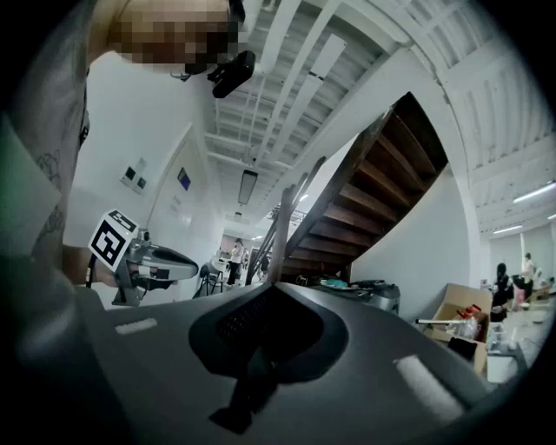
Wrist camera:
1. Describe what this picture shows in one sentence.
A wide-angle view across a dark surface shows a white-walled workspace with a wooden staircase, a person with a blurred face leaning in at the left, a device bearing a black-and-white square marker, and other people in the background.
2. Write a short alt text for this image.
Fisheye view of a bright indoor workspace with dark wooden stairs and a person close to the camera.
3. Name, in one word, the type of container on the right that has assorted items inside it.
Box
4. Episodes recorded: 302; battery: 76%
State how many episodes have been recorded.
302 episodes have been recorded.
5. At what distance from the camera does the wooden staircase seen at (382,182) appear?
1074 millimeters.
